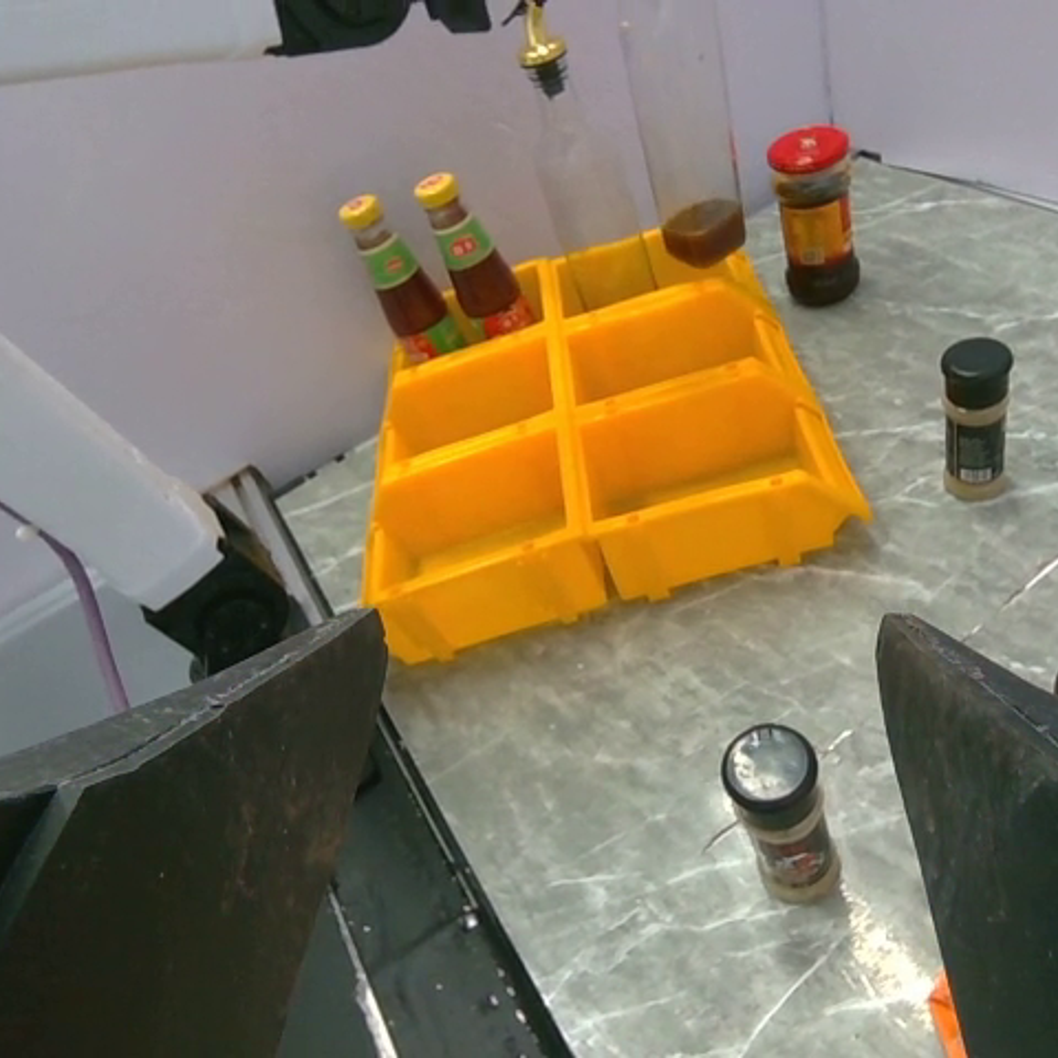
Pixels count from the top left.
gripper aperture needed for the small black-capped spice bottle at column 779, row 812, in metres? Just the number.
0.037

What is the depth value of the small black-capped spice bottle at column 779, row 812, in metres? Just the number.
0.357

